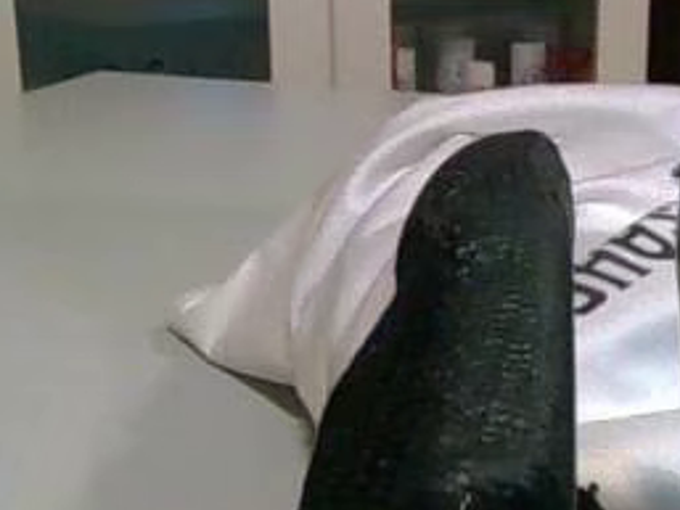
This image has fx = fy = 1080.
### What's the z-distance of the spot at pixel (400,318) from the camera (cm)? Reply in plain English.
The camera is separated from the spot at pixel (400,318) by 7.3 cm.

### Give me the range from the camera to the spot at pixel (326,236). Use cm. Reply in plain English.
The spot at pixel (326,236) has a depth from the camera of 36.3 cm.

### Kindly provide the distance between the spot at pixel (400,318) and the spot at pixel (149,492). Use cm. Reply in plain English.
The distance from the spot at pixel (400,318) to the spot at pixel (149,492) is 27.3 cm.

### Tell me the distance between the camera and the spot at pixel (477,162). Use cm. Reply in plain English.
The image puts the spot at pixel (477,162) at a depth of 8.9 cm.

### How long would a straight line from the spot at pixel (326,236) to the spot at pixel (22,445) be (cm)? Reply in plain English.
The distance from the spot at pixel (326,236) to the spot at pixel (22,445) is 11.3 cm.

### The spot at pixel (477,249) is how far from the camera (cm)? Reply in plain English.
The spot at pixel (477,249) has a depth from the camera of 7.5 cm.

